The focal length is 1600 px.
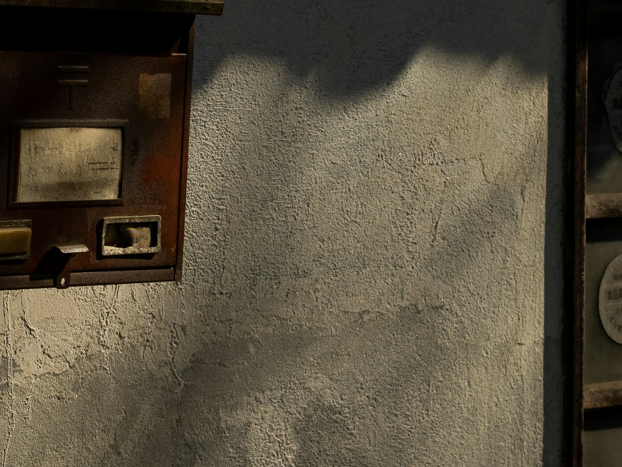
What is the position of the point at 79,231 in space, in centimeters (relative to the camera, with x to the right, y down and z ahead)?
(-34, 0, 232)

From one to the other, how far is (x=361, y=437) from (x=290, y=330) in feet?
0.96

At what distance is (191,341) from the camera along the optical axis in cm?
308

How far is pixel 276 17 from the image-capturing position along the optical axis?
3.13m

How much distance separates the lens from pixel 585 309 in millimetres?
3742

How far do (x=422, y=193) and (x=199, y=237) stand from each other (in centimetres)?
56

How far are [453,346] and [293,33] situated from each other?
79 centimetres

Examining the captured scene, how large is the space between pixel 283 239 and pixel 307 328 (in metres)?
0.19

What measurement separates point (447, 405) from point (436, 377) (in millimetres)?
68

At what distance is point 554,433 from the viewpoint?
3.65m

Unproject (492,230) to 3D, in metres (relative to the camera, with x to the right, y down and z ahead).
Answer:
(0.40, -0.01, 3.52)

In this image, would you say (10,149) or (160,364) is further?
(160,364)

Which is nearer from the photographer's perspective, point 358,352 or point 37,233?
point 37,233

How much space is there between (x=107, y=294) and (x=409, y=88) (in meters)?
0.82

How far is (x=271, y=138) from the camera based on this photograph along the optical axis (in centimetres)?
315

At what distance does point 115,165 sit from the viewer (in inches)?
92.3

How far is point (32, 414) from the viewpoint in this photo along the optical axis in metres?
2.87

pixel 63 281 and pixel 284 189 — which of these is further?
pixel 284 189

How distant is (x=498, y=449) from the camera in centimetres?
355

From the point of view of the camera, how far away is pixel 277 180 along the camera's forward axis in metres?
3.17

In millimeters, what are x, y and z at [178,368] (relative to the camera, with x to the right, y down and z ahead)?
(-253, 257, 3063)
